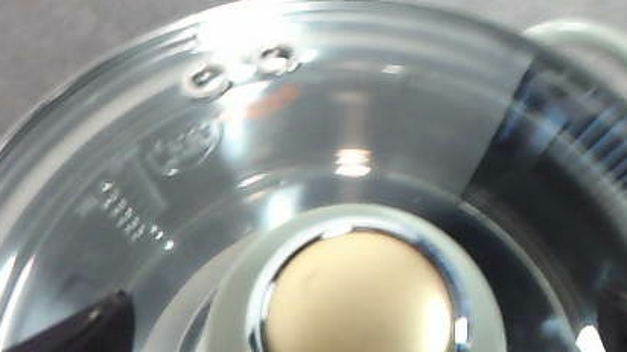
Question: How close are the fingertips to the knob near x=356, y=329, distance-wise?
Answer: 8 mm

